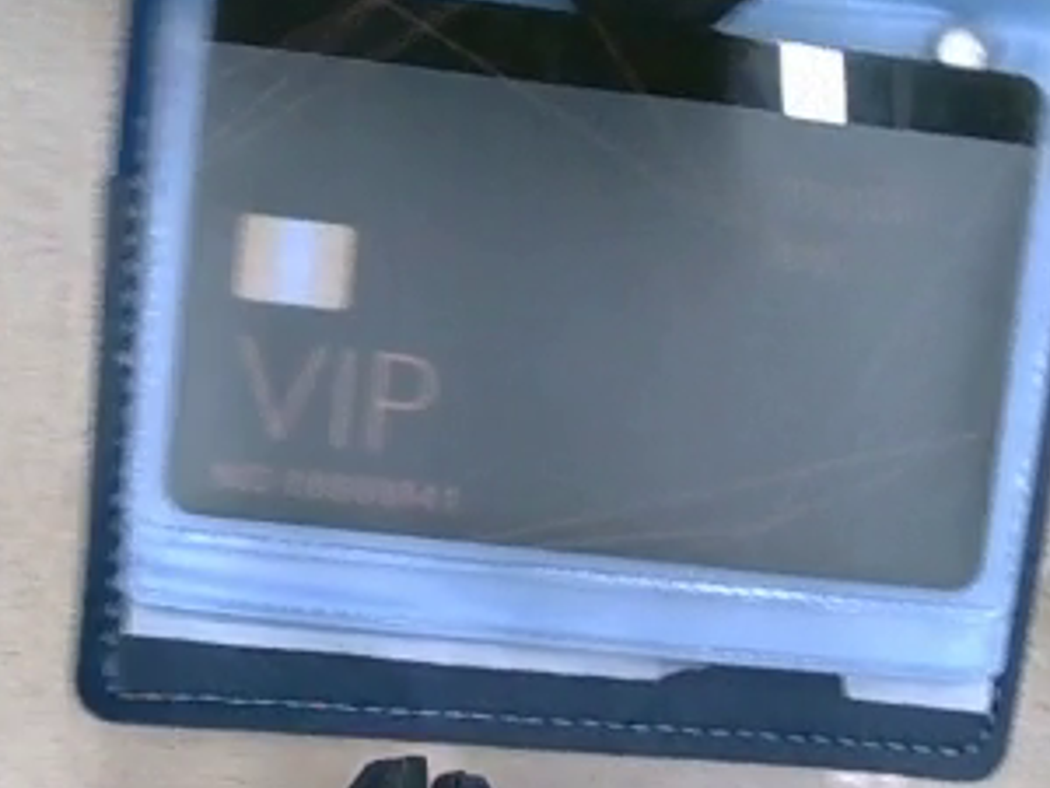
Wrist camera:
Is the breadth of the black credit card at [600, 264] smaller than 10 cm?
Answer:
Yes
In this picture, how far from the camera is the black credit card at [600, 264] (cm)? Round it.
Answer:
15
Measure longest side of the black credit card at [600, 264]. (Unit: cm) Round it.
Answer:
9
